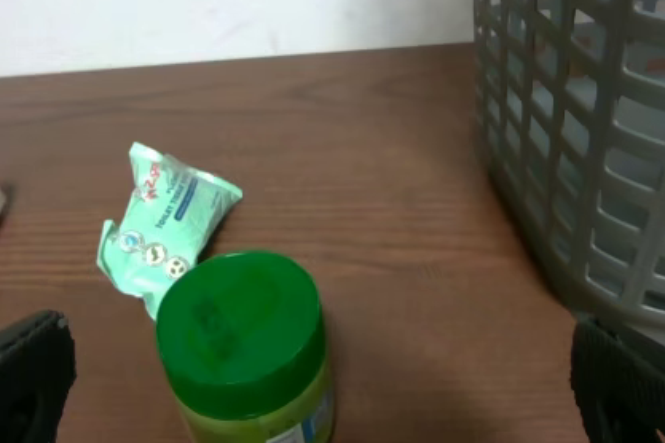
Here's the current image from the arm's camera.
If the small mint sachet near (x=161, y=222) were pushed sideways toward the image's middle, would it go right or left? Right
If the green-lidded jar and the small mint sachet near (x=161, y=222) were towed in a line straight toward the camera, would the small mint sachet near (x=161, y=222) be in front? No
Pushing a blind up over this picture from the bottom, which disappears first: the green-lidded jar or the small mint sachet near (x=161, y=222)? The green-lidded jar
